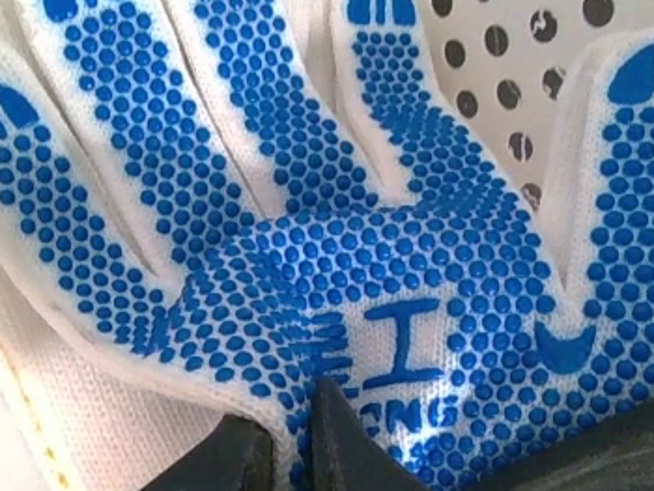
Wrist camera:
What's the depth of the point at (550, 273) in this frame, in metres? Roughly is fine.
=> 0.15 metres, roughly.
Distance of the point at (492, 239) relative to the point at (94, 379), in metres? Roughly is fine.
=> About 0.09 metres, straight-line.
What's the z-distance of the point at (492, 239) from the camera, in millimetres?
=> 152 millimetres.
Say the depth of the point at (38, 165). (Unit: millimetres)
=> It's 145 millimetres away.
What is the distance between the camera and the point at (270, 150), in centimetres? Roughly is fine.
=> Depth: 17 centimetres.
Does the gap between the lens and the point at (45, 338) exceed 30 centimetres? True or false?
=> False
